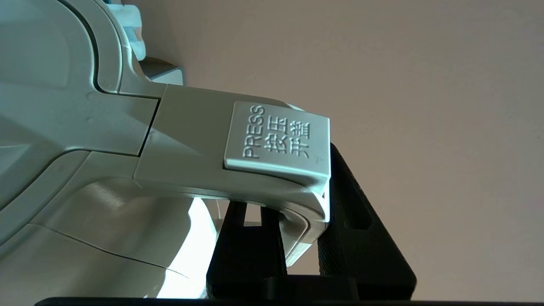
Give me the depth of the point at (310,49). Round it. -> 0.35 metres.
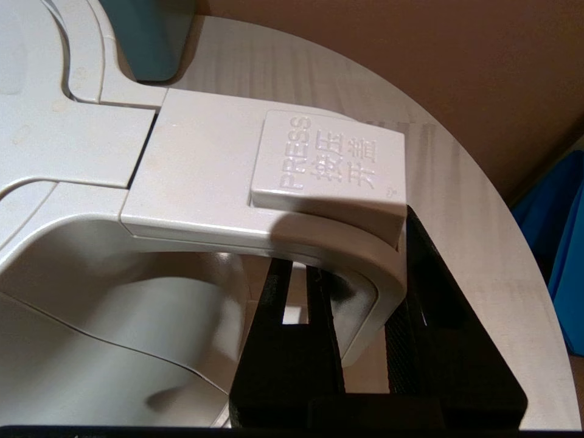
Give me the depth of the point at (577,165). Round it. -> 0.43 metres.
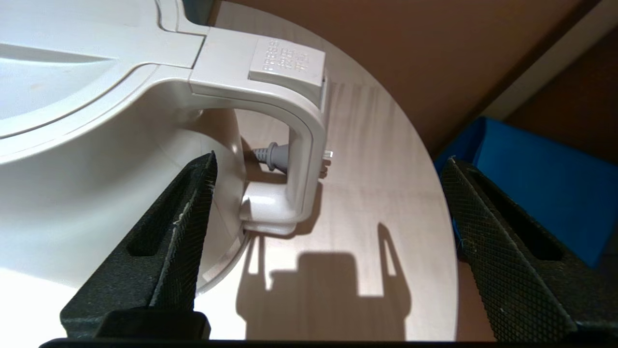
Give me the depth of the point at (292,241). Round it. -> 0.24 metres.
